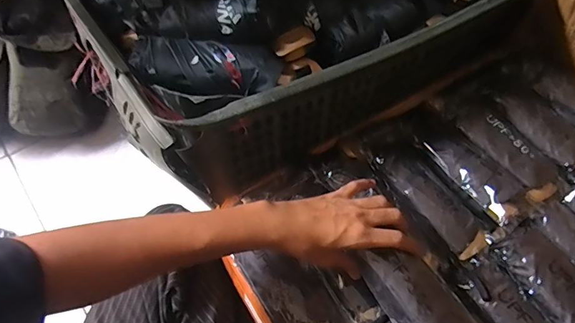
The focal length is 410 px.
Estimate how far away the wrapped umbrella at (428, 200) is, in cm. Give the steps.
Edge pixels: (383, 146), (479, 250)
True span ≈ 17.8 cm
Apparent span = √((479 - 383)² + (250 - 146)²) = 142 px
Depth = focal length · true span / apparent span = 410 · 17.8 / 142 = 51.4 cm
